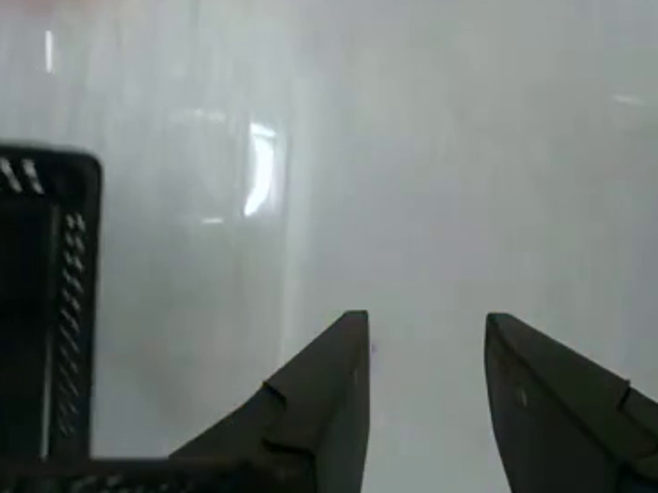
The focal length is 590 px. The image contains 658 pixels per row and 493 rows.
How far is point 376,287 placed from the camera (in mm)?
285

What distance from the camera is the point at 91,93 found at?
23.9cm

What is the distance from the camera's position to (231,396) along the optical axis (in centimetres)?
26.4

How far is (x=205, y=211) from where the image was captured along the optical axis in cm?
25.6

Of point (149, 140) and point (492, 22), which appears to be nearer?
point (149, 140)

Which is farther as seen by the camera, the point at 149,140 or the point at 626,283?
the point at 626,283

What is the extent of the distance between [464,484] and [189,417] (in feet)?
0.493

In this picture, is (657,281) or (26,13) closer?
(26,13)

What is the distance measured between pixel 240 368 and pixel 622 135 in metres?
0.254

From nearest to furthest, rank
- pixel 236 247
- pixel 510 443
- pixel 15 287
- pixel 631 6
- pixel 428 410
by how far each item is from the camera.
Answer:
pixel 510 443 → pixel 15 287 → pixel 236 247 → pixel 428 410 → pixel 631 6

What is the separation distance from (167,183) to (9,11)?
0.279 feet

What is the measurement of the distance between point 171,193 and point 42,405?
96 mm

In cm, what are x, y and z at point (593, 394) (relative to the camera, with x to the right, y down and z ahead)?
(3.3, 1.8, 7.1)

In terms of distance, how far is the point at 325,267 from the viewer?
276 millimetres

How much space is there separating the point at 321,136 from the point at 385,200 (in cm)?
4.3

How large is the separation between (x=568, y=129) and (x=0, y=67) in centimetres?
27.4

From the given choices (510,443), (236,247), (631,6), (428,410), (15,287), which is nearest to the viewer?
(510,443)

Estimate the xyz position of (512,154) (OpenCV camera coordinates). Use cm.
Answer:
(9.9, -4.9, 30.8)

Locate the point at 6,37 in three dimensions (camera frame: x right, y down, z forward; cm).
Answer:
(-12.1, -7.9, 22.9)

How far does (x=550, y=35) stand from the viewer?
12.30 inches

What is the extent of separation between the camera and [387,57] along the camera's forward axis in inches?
11.06

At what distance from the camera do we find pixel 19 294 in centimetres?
22.9

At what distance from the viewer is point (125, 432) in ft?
0.822
